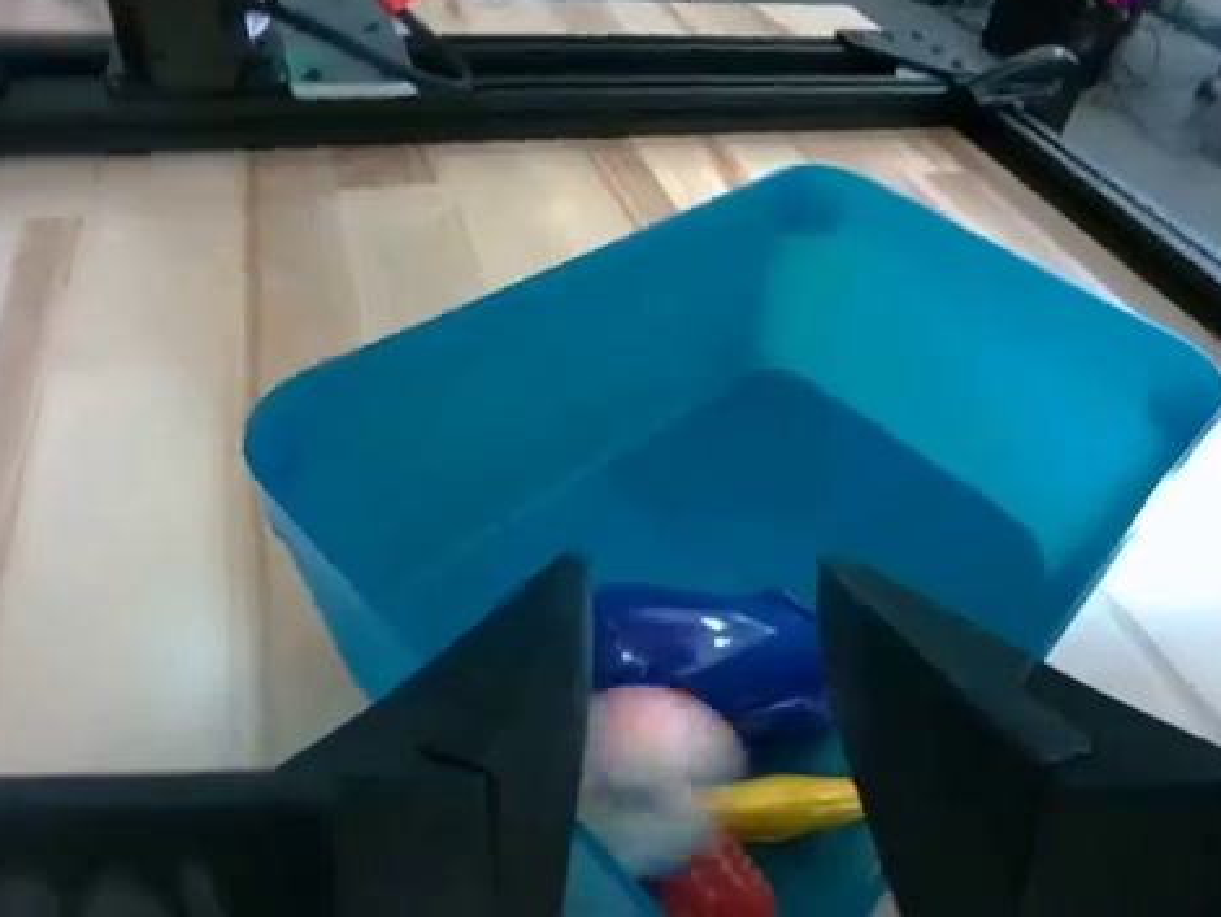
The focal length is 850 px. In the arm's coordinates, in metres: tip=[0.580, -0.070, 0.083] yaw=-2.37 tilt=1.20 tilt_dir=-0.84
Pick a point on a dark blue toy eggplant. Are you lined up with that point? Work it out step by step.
Dark blue toy eggplant: pixel (710, 645)
Going straight down, the gripper lands at: (654, 857)
Gap right in the image ≈ 0.008 m
Gap up in the image ≈ 0.028 m
Image right, in the arm's axes = (cos(yaw), sin(yaw)) = (cos(-2.37), sin(-2.37)) = (-0.717, -0.697)
Image up, in the arm's axes = (-sin(yaw), cos(yaw)) = (0.697, -0.717)
Move = gap right × image right + gap up × image up = 0.008 × (-0.717, -0.697) + 0.028 × (0.697, -0.717) = (0.014, -0.026) m
Goal = tip + move = (0.580, -0.070) + (0.014, -0.026) = (0.594, -0.096) m
Length of the move = √(0.014² + (-0.026)²) = 0.030 m
Lined up (within 0.02 m)? 0.030 ≥ 0.02, so no
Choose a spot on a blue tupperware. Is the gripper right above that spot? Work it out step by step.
Blue tupperware: pixel (796, 383)
Going straight down, the gripper lands at: (654, 857)
Gap right in the image ≈ 0.047 m
Gap up in the image ≈ 0.147 m
Image right, in the arm's axes = (cos(yaw), sin(yaw)) = (cos(-2.37), sin(-2.37)) = (-0.717, -0.697)
Image up, in the arm's axes = (-sin(yaw), cos(yaw)) = (0.697, -0.717)
Move = gap right × image right + gap up × image up = 0.047 × (-0.717, -0.697) + 0.147 × (0.697, -0.717) = (0.069, -0.138) m
Goal = tip + move = (0.580, -0.070) + (0.069, -0.138) = (0.649, -0.208) m
Length of the move = √(0.069² + (-0.138)²) = 0.154 m
Lined up (within 0.02 m)? 0.154 ≥ 0.02, so no
